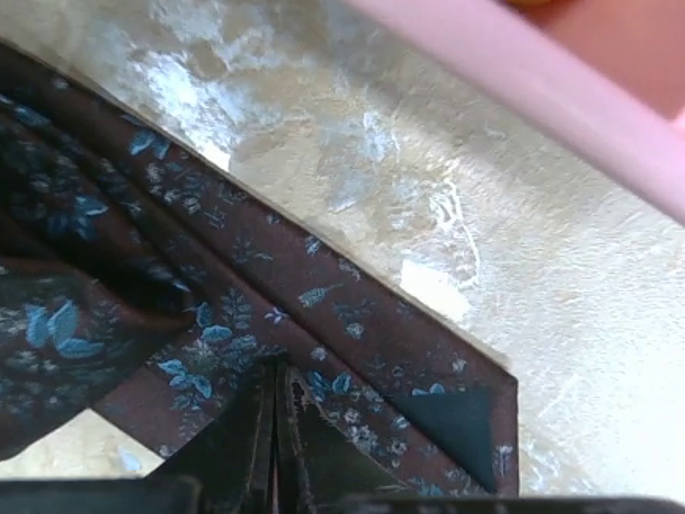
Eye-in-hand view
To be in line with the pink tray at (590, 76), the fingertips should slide 0.024 m right.
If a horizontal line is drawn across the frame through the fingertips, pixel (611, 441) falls below it.
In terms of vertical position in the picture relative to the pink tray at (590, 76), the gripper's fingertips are further down.
